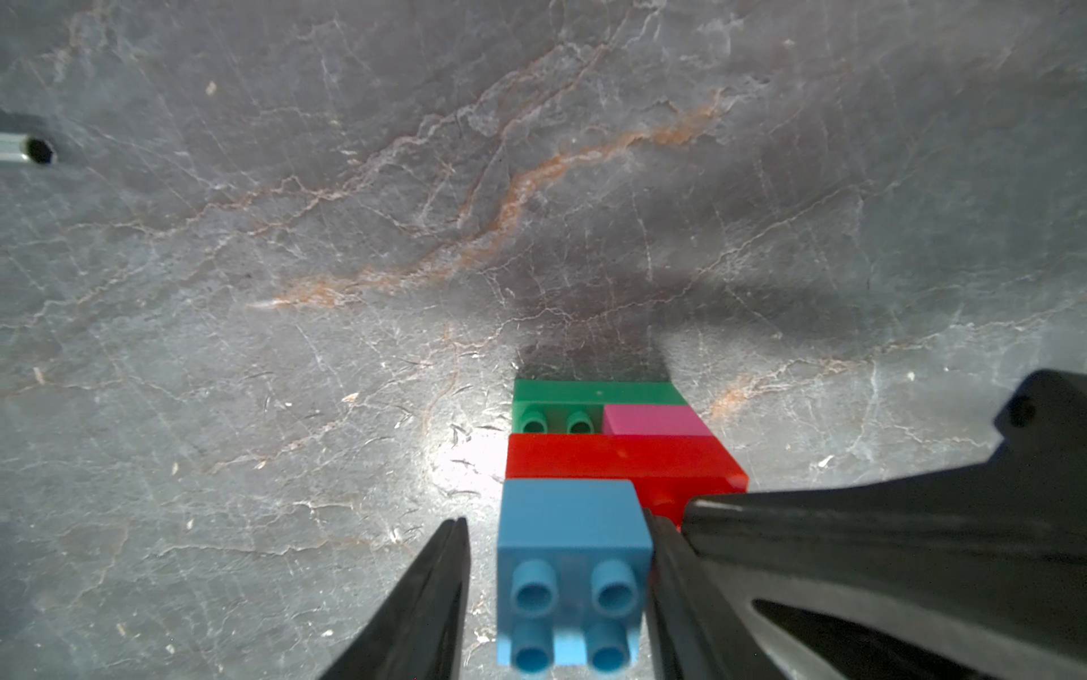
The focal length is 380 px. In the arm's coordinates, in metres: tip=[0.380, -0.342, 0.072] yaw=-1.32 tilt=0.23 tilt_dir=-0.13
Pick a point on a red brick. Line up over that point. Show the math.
Red brick: pixel (617, 458)
Spot straight below the gripper: (549, 546)
Offset right in the image ≈ 0.019 m
Offset up in the image ≈ 0.016 m
Image right, in the arm's axes = (cos(yaw), sin(yaw)) = (cos(-1.32), sin(-1.32)) = (0.248, -0.969)
Image up, in the arm's axes = (-sin(yaw), cos(yaw)) = (0.969, 0.248)
Move = offset right · image right + offset up · image up = 0.019 · (0.248, -0.969) + 0.016 · (0.969, 0.248) = (0.020, -0.014) m
Goal = tip + move = (0.380, -0.342) + (0.020, -0.014) = (0.400, -0.356) m
Length of the move = √(0.020² + (-0.014)²) = 0.024 m
Already lined up (within 0.02 m)? 0.024 ≥ 0.02, so no
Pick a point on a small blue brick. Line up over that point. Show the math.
Small blue brick: pixel (566, 530)
Spot straight below the gripper: (549, 546)
Offset right in the image ≈ 0.003 m
Offset up in the image ≈ 0.015 m
Image right, in the arm's axes = (cos(yaw), sin(yaw)) = (cos(-1.32), sin(-1.32)) = (0.248, -0.969)
Image up, in the arm's axes = (-sin(yaw), cos(yaw)) = (0.969, 0.248)
Move = offset right · image right + offset up · image up = 0.003 · (0.248, -0.969) + 0.015 · (0.969, 0.248) = (0.015, 0.001) m
Goal = tip + move = (0.380, -0.342) + (0.015, 0.001) = (0.395, -0.341) m
Length of the move = √(0.015² + 0.001²) = 0.015 m
Already lined up (within 0.02 m)? 0.015 < 0.02, so yes
